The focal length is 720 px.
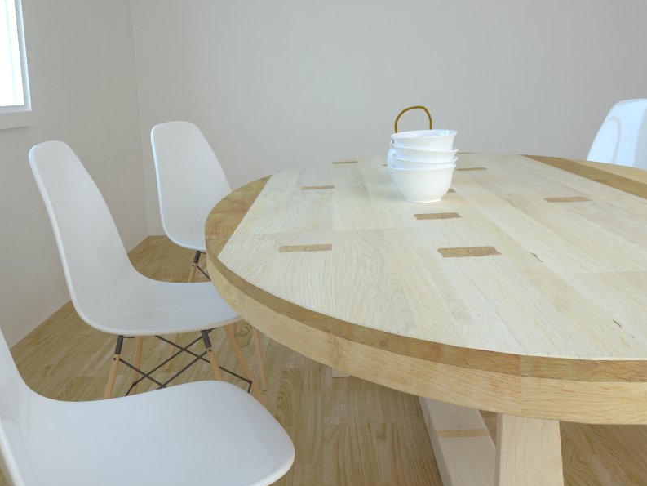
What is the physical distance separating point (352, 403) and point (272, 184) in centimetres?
76

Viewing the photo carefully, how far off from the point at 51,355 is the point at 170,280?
111 centimetres

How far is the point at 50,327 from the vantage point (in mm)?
3262

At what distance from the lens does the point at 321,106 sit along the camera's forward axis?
503cm

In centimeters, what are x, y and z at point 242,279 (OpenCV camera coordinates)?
(-12, 5, 108)

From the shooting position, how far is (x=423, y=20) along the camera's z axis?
490 centimetres

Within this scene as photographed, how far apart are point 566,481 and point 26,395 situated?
1.32 metres

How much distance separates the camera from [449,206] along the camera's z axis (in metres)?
1.59

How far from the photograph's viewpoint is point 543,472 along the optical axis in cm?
123

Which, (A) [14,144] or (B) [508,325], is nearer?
(B) [508,325]

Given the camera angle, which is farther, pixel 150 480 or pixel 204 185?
pixel 204 185

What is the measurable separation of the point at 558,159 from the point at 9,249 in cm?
219

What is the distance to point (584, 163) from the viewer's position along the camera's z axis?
2231 millimetres

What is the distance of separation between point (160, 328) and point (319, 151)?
3532 millimetres

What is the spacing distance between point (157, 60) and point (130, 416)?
4.12 metres

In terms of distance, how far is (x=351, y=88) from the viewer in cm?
500

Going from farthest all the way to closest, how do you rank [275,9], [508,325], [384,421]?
[275,9], [384,421], [508,325]

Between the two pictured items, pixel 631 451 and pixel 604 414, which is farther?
pixel 631 451

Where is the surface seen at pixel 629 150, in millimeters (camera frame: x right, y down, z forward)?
(1154, -348, 2722)

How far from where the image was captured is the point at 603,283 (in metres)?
0.96

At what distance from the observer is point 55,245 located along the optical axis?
3.49m

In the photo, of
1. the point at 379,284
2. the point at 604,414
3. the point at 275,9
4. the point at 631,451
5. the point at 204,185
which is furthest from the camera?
the point at 275,9

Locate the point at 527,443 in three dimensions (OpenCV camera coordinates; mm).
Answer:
(333, 324, 1221)
